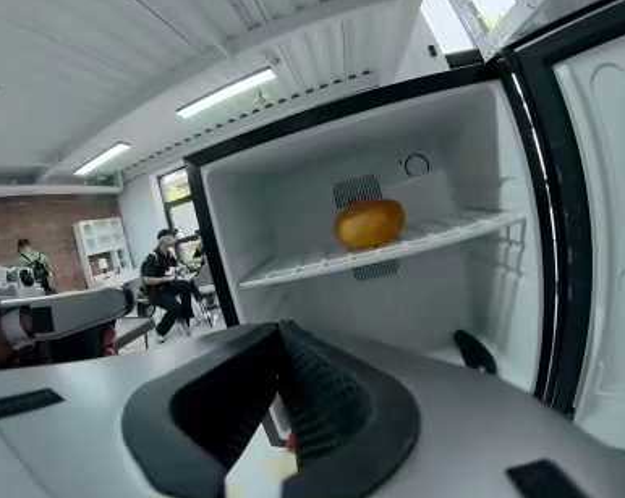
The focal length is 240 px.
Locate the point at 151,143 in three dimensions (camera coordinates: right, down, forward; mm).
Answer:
(-2705, -1713, 3307)

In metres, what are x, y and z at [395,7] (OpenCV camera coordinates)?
(0.888, -2.219, 1.601)

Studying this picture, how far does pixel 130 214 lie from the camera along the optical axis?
386.8cm

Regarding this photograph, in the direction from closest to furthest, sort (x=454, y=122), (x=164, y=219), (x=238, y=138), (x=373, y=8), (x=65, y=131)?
(x=238, y=138) → (x=454, y=122) → (x=373, y=8) → (x=65, y=131) → (x=164, y=219)

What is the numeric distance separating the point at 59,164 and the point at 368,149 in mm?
4255

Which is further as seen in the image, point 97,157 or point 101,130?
point 97,157

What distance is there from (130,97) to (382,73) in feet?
11.42

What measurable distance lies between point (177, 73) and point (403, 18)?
7.871ft

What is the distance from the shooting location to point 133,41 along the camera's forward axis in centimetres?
124.7

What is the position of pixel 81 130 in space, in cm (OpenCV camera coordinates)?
(-297.5, -142.2, 208.7)

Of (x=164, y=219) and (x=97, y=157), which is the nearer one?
(x=97, y=157)

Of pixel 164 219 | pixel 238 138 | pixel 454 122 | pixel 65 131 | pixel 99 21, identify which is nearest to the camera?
pixel 238 138

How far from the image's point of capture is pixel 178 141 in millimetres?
3632

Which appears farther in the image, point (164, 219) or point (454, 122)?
point (164, 219)

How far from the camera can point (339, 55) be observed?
2.54 m

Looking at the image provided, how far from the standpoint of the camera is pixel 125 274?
13.055 ft

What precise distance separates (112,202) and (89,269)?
1457 millimetres

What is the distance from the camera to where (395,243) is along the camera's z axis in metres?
0.31

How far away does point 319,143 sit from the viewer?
0.28 m

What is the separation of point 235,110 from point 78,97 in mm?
2211

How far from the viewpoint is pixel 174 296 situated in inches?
103.05

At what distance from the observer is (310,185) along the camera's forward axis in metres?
0.46

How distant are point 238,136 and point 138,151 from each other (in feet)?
14.96
